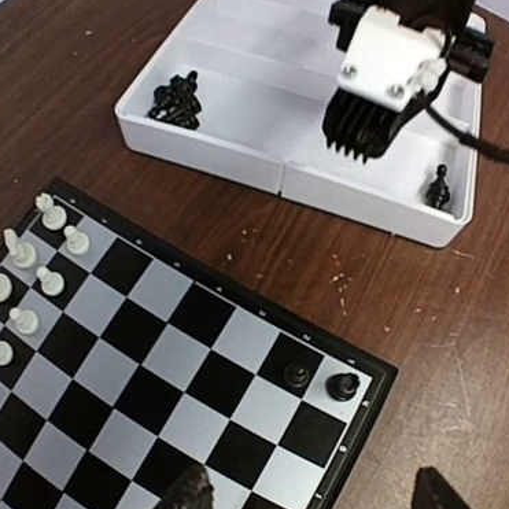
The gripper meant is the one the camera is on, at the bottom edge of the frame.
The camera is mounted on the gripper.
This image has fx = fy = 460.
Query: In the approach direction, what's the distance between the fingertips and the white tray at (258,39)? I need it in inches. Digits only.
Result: 15.5
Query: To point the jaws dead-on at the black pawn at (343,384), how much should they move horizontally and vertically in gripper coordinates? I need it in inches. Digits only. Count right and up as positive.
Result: [0.7, -3.5]
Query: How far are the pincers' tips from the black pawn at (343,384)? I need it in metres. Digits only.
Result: 0.167
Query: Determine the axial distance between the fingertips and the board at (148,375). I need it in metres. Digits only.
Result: 0.143
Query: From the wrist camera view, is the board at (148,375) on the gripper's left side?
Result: Yes
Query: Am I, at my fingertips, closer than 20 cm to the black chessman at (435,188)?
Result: No
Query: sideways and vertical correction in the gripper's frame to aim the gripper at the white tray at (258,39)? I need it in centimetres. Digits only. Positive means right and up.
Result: [-5.3, 10.2]
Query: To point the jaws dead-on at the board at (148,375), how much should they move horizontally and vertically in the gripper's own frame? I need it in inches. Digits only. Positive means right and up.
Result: [-3.9, -3.5]
